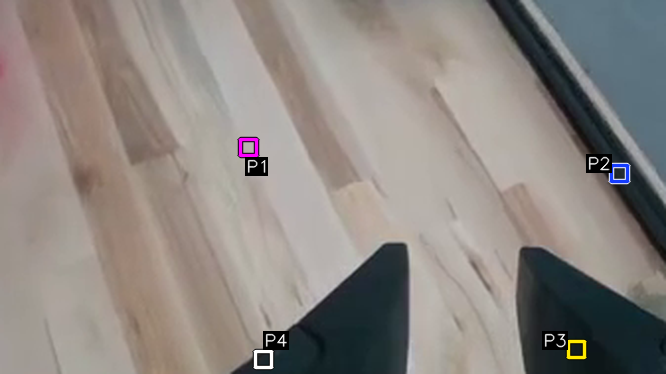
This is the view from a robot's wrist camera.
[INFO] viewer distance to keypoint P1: 544 millimetres
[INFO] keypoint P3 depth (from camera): 77 millimetres
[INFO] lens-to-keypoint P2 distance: 533 millimetres
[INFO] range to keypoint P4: 69 millimetres
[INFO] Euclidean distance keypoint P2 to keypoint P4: 530 millimetres
